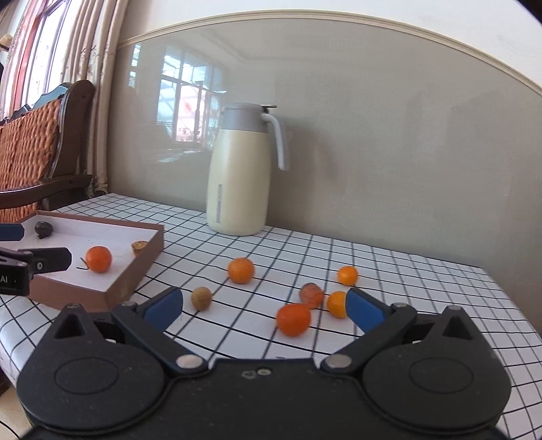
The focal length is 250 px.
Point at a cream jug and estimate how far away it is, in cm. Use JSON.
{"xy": [239, 169], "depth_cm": 48.1}
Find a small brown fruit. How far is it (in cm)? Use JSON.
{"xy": [202, 298], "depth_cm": 28.3}
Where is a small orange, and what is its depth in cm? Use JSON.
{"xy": [336, 304], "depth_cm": 29.6}
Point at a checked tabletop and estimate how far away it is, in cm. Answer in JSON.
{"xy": [407, 271], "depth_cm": 44.3}
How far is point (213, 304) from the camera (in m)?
0.31
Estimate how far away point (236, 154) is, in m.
0.47
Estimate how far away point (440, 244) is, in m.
0.52
